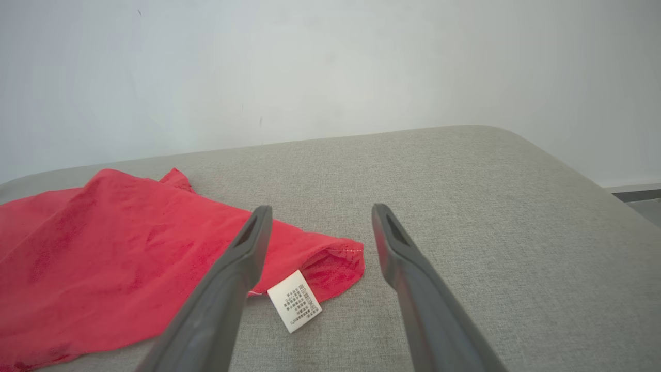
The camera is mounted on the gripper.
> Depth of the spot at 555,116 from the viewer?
Around 55.9 cm.
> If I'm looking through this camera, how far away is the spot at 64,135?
Roughly 62.2 cm.
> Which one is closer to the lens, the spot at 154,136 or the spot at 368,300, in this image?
That's the spot at 368,300.
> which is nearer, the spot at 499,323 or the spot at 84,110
It looks like the spot at 499,323 is nearer.
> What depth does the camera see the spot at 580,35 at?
Estimated at 46.9 cm.
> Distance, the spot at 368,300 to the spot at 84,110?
roughly 80.9 cm
